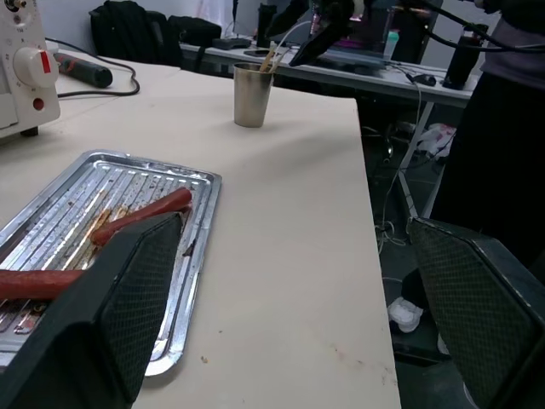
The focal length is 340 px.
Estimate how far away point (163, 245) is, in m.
0.085
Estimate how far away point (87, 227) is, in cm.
25.2
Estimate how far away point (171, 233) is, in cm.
9.1
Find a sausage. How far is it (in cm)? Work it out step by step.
Pixel: (179, 199)
Opposite edges: (92, 242), (191, 194)
Size in pixels = √((191 - 92)² + (242 - 194)²) = 110 px
Physical size ≈ 8.5 cm
Depth = focal length · physical size / size in pixels = 340 · 8.5 / 110 = 26.3 cm
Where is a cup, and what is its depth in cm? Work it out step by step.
Pixel: (252, 84)
Opposite edges: (253, 64), (253, 127)
Size in pixels = 127 - 64 = 63 px
Physical size ≈ 9.7 cm
Depth = focal length · physical size / size in pixels = 340 · 9.7 / 63 = 52.3 cm
